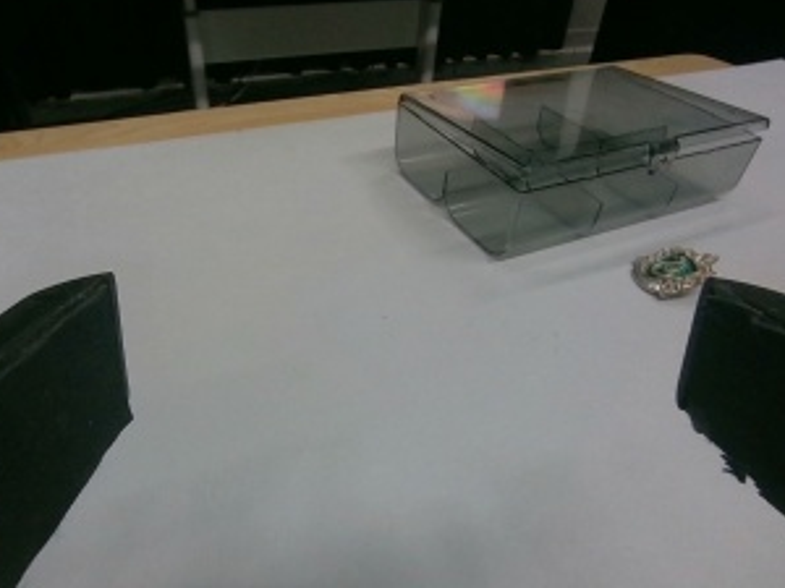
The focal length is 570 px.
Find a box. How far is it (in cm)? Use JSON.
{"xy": [574, 160], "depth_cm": 27.9}
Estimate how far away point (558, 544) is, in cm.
18.0
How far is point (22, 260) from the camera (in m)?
0.286
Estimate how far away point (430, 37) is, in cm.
179.8
